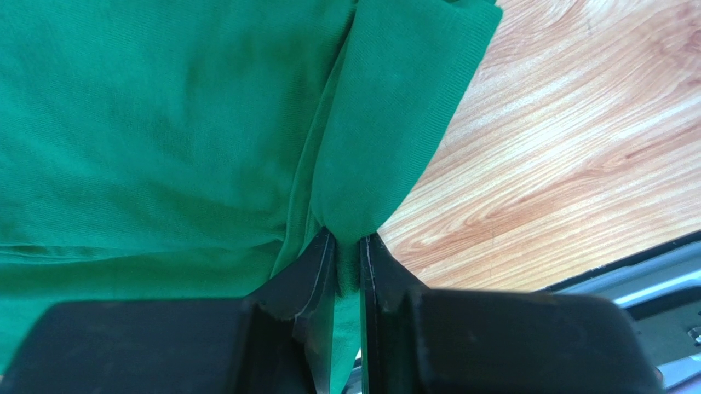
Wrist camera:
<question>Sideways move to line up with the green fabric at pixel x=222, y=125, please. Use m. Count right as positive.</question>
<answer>-0.047</answer>
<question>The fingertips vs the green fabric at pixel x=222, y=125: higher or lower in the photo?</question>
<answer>lower</answer>
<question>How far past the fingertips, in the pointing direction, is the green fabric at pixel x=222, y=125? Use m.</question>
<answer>0.025</answer>
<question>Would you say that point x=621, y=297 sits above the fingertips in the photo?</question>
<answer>no</answer>
